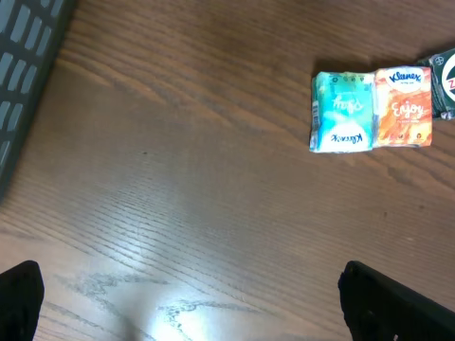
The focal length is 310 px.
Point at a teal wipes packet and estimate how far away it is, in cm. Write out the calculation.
Location: (344, 118)
Edge pixels: (343, 73), (343, 152)
Span in pixels = 152 − 73 = 79 px
Physical span ≈ 7.3 cm
Distance = focal length × physical span / span in pixels = 310 × 7.3 / 79 = 28.6 cm
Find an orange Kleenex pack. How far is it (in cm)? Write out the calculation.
Location: (404, 83)
Edge pixels: (402, 66), (402, 146)
Span in pixels = 146 − 66 = 80 px
Physical span ≈ 7.3 cm
Distance = focal length × physical span / span in pixels = 310 × 7.3 / 80 = 28.3 cm
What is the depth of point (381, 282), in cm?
7.6
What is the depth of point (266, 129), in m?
0.319
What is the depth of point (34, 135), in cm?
32.9
